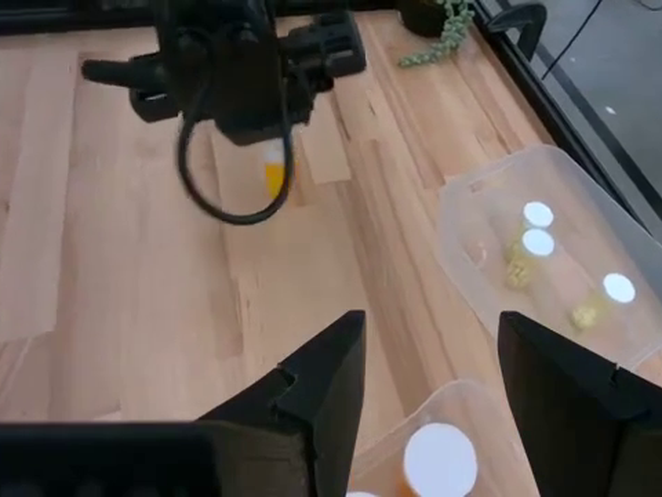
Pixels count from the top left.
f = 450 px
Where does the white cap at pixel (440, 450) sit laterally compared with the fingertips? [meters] 0.015 meters to the right, roughly.
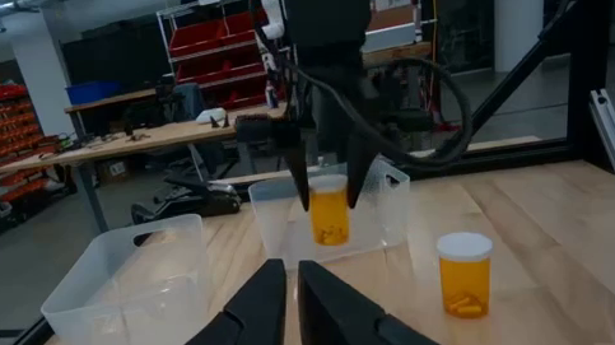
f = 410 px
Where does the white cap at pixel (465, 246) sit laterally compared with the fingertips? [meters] 0.170 meters to the right, roughly.
